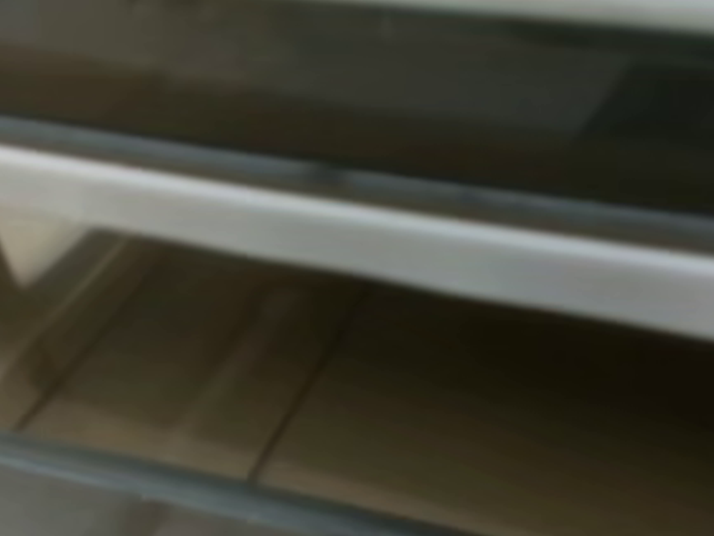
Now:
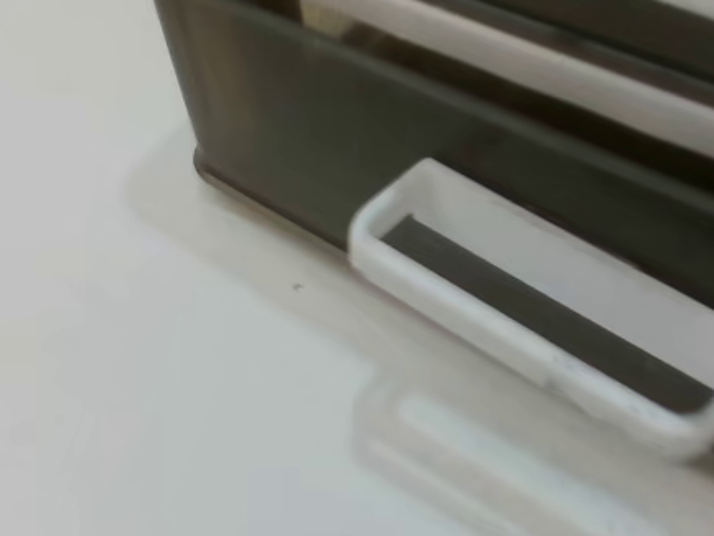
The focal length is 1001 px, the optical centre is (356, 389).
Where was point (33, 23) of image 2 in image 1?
out of view
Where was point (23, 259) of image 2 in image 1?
out of view
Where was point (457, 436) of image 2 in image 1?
out of view
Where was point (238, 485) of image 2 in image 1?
out of view
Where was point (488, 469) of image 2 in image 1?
out of view
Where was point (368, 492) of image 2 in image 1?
out of view
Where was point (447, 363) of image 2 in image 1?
out of view
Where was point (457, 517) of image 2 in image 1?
out of view
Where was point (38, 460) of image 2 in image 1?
out of view
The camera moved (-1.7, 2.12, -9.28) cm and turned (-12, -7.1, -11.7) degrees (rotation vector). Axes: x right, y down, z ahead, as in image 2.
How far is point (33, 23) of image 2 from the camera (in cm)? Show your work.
Match in image 1: out of view, so can't triangulate
Depth by eye: about 38.9 cm
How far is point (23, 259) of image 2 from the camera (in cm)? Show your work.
Match in image 1: out of view, so can't triangulate
Depth by eye: about 32.0 cm
